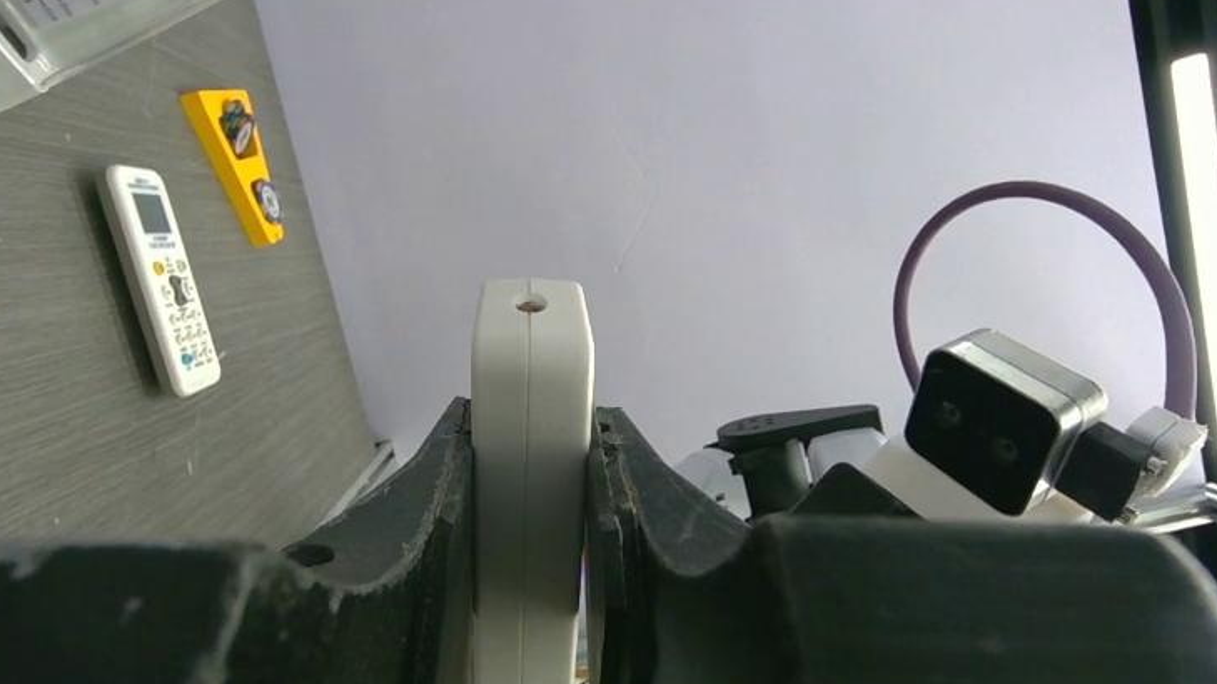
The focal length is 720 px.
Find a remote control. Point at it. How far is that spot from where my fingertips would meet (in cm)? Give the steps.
Where the fingertips would meet: at (540, 419), depth ≈ 14.9 cm
Remote control: at (131, 186), depth ≈ 39.4 cm
Forward = object depth - fingertip depth = 39.4 - 14.9 = 24.5 cm
Right of the fingertips ≈ -23.1 cm
Down from the fingertips ≈ -9.8 cm
Straight-line distance = sqrt(forward^2 + right^2 + down^2) = sqrt(24.5^2 + (-23.1)^2 + (-9.8)^2) = 35.1 cm
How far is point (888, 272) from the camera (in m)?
0.805
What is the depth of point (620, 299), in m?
0.807
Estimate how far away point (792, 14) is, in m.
0.776
